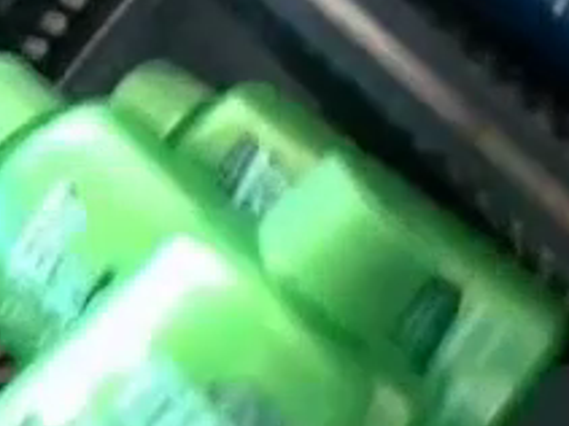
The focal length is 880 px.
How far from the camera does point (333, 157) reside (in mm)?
125

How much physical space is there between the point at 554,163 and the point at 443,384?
0.119 ft

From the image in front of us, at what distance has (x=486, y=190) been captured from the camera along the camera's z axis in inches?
4.93

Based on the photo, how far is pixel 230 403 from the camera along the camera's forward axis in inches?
4.63

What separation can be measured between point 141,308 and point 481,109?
5.4 cm

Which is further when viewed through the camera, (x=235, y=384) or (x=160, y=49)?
(x=160, y=49)

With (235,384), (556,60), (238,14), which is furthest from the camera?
(238,14)

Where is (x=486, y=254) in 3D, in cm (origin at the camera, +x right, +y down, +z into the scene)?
(3.0, 0.6, 13.0)

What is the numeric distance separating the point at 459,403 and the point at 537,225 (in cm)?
2.9

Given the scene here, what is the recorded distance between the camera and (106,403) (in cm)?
12.2

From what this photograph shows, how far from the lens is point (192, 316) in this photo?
0.121m

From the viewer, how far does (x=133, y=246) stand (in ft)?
0.493

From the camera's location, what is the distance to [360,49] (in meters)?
0.132

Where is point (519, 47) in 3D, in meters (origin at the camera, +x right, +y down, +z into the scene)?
(0.043, -0.031, 0.158)

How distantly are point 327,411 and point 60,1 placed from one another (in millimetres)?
117

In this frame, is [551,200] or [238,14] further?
[238,14]

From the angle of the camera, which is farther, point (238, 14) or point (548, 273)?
point (238, 14)

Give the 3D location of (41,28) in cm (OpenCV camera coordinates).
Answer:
(-4.8, -3.7, 19.9)

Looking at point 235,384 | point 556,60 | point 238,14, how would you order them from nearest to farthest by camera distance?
point 235,384
point 556,60
point 238,14

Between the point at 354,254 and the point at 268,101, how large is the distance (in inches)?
2.26

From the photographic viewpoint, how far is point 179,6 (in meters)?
0.199

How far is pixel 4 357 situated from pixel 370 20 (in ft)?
0.367

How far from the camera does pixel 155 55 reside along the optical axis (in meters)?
0.200
